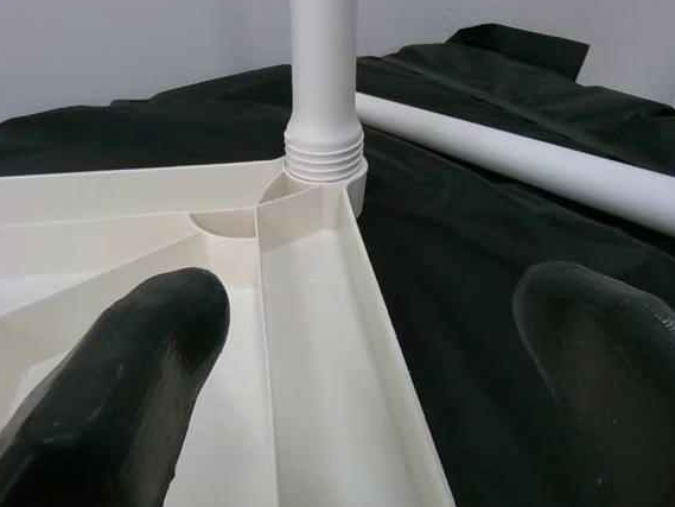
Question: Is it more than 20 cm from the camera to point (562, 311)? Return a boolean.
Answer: False

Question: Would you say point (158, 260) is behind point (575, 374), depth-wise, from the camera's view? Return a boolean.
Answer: True

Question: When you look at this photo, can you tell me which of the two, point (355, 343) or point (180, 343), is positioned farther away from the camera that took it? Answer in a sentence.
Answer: Point (355, 343) sits farther back.

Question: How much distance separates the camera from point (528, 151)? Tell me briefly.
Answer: About 33.2 cm.

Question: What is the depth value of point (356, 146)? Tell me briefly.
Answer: 29.1 cm.

